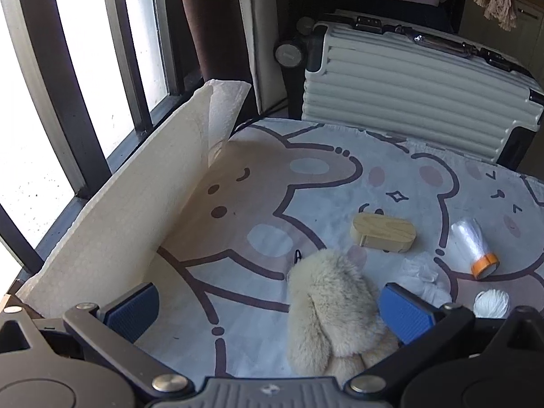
| width (the wooden box) | 0.050 meters. |
| distance from camera to the wooden box | 0.440 meters. |
| camera depth of the plush toy | 0.323 meters. |
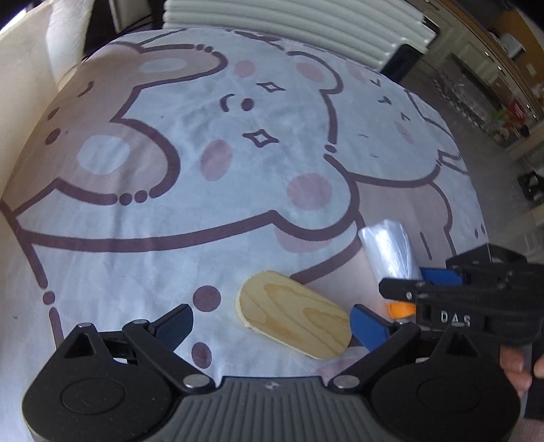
| width (the oval wooden block) | 0.044 meters. |
| distance from camera to the oval wooden block | 0.173 meters. |
